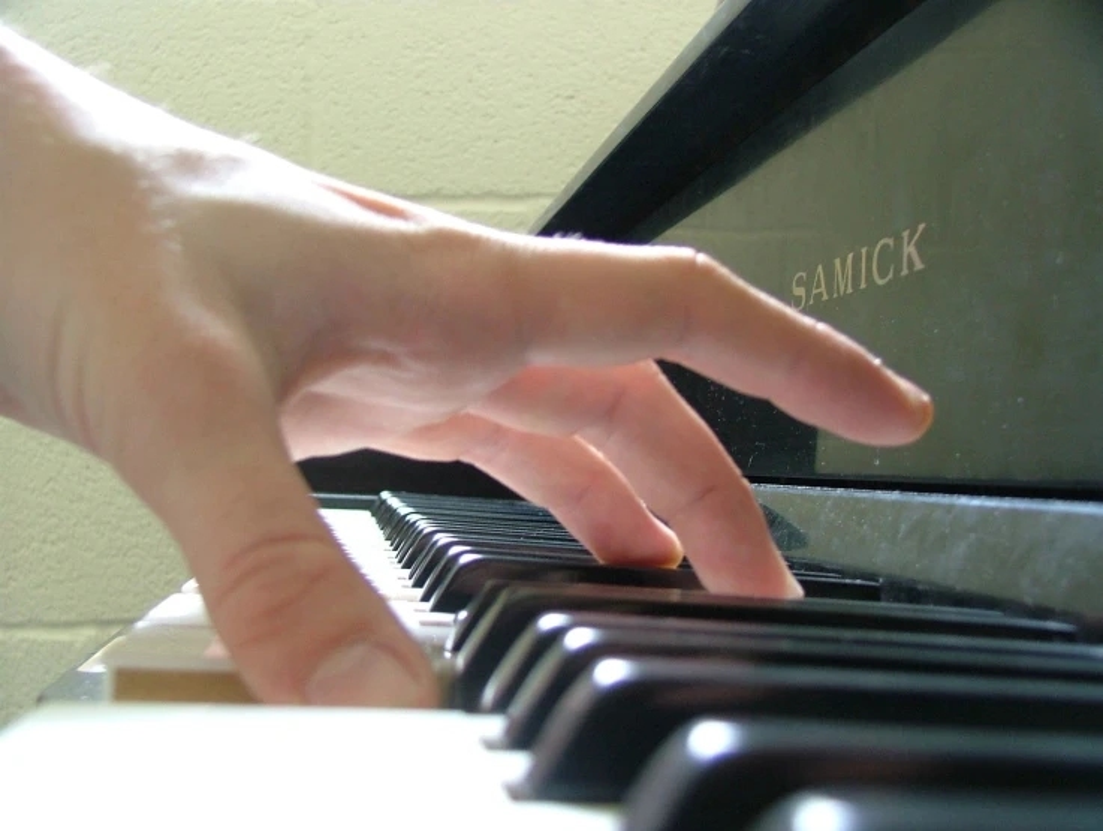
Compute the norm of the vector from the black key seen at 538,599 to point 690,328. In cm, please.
Around 6.8 centimeters, point to point.
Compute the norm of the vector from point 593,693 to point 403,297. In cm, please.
Around 10.6 centimeters, point to point.
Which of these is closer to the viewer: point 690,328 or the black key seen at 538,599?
The black key seen at 538,599 is closer.
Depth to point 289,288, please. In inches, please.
I'd estimate 10.6 inches.
